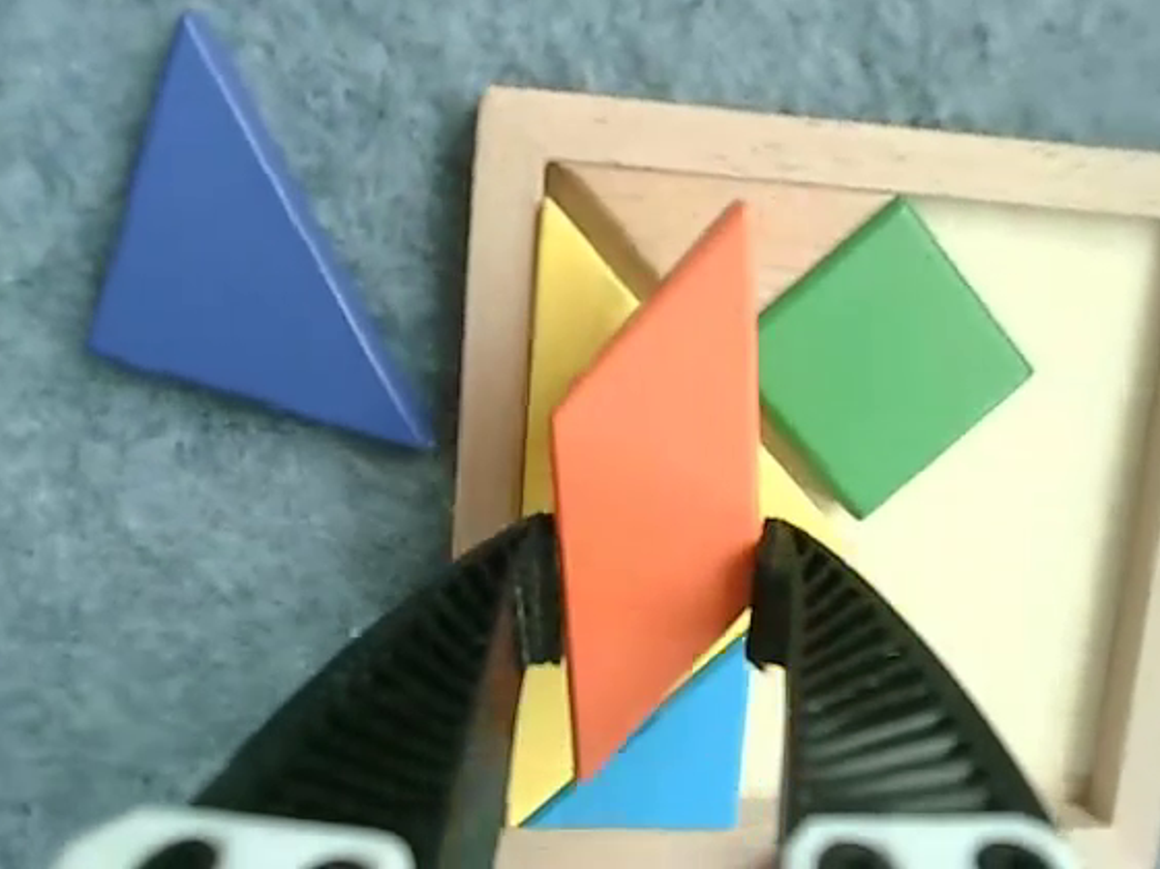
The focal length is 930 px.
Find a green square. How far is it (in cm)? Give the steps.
Pixel: (886, 356)
Edges: (785, 438), (966, 284)
Span in pixels = √((966 − 785)² + (438 − 284)²) = 238 px
Real span ≈ 3.5 cm
Distance = focal length × real span / span in pixels = 930 × 3.5 / 238 = 13.7 cm
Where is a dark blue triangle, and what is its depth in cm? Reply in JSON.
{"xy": [228, 294], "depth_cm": 12.5}
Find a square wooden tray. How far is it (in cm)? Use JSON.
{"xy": [1047, 553], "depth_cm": 15.4}
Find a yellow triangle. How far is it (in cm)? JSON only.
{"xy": [582, 301], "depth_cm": 13.1}
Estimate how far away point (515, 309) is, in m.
0.131
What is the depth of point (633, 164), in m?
0.130
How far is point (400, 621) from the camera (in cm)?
9.9
